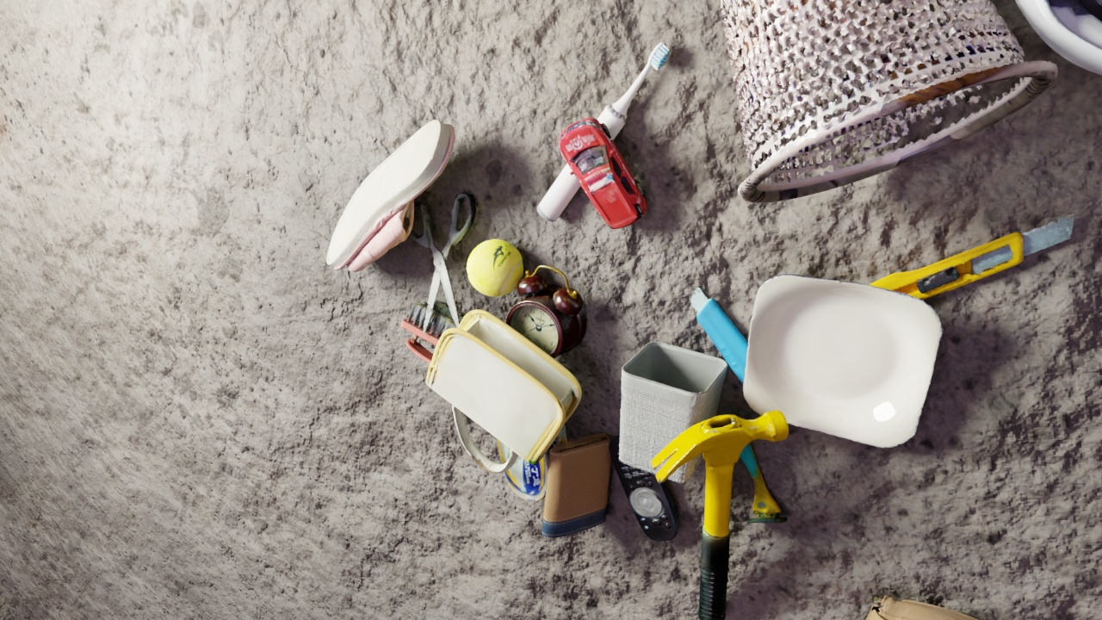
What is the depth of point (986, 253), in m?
0.68
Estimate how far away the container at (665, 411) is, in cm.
83.2
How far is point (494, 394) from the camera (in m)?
0.87
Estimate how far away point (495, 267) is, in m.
0.87
